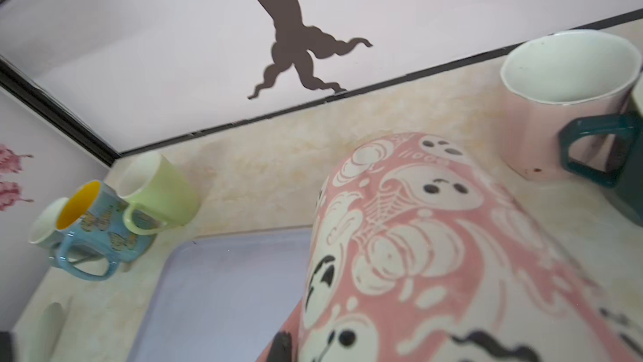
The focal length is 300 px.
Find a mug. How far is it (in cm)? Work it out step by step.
Location: (569, 74)
Edge pixels: (508, 55), (584, 116)
Size in pixels = √((584 − 508)² + (116 − 55)²) = 97 px
Physical size ≈ 8.0 cm
Distance = focal length × physical size ÷ size in pixels = 300 × 8.0 ÷ 97 = 24.7 cm
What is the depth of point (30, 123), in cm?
65.8
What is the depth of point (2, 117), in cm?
61.8
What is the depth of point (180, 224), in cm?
49.3
